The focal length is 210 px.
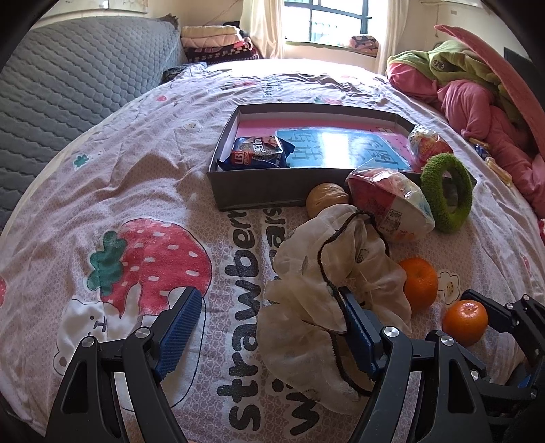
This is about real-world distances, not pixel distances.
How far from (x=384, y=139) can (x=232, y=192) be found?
0.864 feet

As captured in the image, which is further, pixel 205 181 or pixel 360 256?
pixel 205 181

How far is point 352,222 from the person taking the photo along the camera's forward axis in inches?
4.30

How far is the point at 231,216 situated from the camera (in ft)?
0.562

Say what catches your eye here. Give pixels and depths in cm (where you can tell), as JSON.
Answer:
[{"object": "brownish fruit", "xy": [326, 204]}, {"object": "crumpled cream mesh drawstring bag", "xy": [327, 273]}, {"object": "shallow dark grey cardboard box", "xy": [259, 194], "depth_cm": 17.3}, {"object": "blue snack packet", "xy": [257, 153], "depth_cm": 18.2}]

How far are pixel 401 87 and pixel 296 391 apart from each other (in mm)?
1109

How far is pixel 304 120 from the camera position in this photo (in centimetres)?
31.4

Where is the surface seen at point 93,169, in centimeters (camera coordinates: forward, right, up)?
(23.7, -28.1, 10.2)

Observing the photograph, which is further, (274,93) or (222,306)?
(274,93)

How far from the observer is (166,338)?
0.069 metres

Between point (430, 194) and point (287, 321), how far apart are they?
0.525 feet

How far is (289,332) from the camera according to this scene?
86 mm

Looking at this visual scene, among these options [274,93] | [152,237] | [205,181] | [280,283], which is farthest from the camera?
[274,93]

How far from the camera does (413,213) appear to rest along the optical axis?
116 millimetres

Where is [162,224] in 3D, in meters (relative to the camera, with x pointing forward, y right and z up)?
(0.157, -0.088, 0.008)

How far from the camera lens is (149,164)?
0.228 meters

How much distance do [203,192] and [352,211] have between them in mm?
142

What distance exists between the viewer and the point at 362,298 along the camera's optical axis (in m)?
0.100
